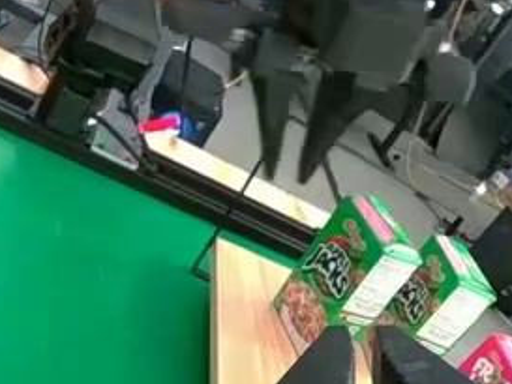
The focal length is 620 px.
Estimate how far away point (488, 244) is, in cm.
368.0
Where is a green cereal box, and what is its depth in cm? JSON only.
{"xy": [359, 265], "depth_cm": 47.2}
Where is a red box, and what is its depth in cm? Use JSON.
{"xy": [503, 368], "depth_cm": 41.3}
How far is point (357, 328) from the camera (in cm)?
49.2
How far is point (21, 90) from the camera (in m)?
0.623
